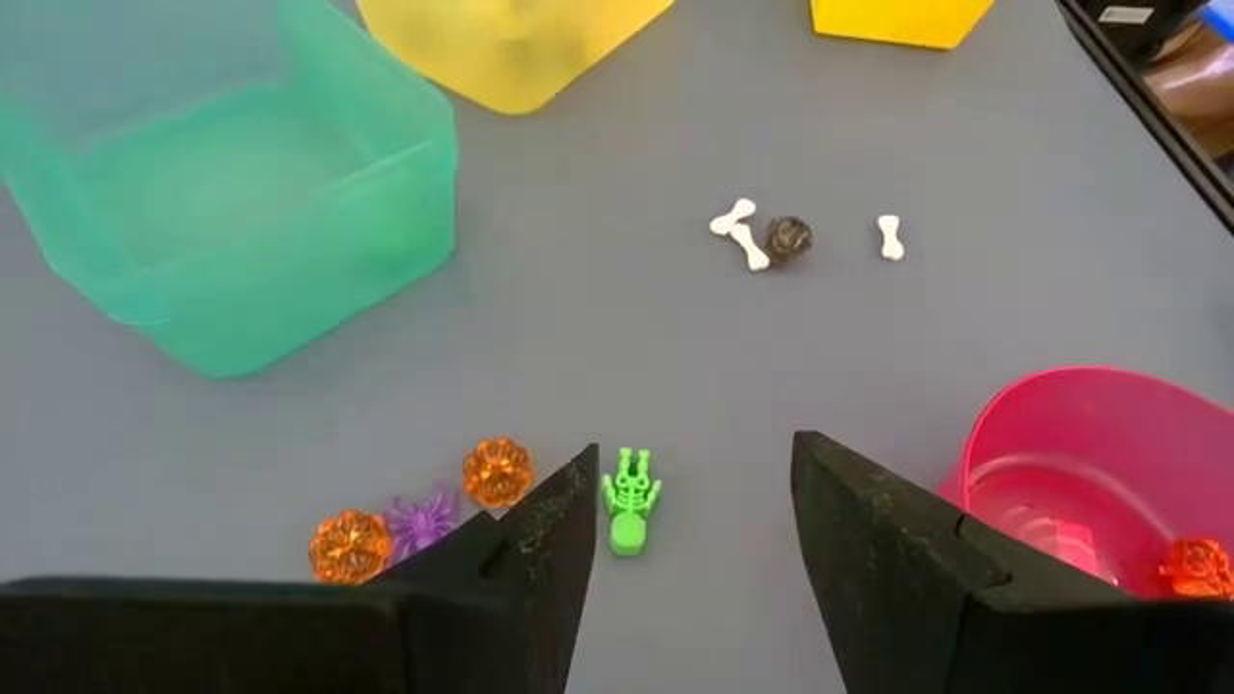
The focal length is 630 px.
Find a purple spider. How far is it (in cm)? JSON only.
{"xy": [421, 523], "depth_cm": 19.8}
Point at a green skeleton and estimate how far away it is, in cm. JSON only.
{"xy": [631, 492], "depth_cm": 20.4}
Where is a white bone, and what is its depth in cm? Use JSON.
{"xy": [722, 224], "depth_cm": 28.2}
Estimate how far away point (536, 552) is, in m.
0.064
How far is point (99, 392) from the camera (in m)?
0.219
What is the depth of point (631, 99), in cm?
33.6
